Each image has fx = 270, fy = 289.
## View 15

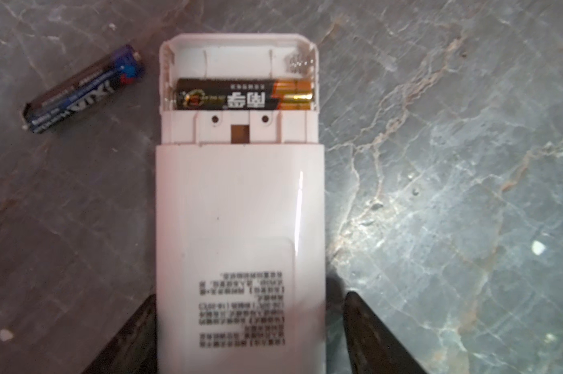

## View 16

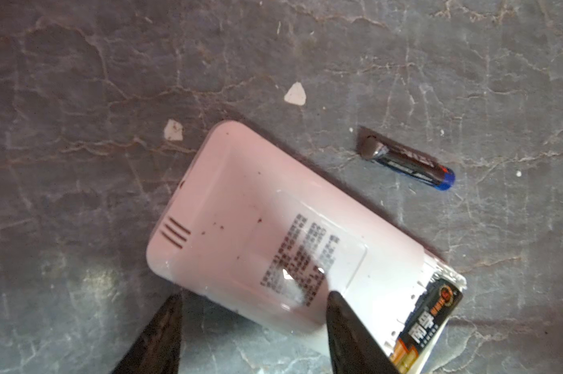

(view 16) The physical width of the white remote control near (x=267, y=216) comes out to 5 centimetres.
